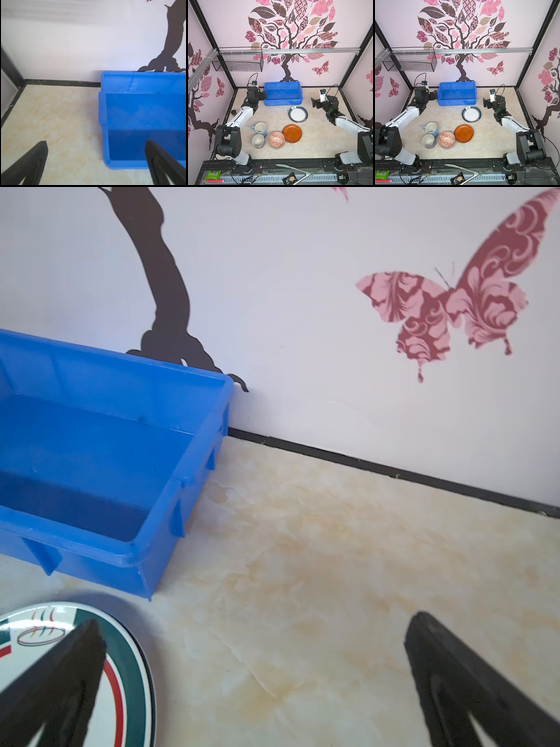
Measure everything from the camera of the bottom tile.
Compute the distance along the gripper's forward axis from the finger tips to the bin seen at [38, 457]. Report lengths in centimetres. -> 29.7 centimetres.
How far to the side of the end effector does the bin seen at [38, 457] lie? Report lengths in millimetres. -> Left: 273 millimetres.
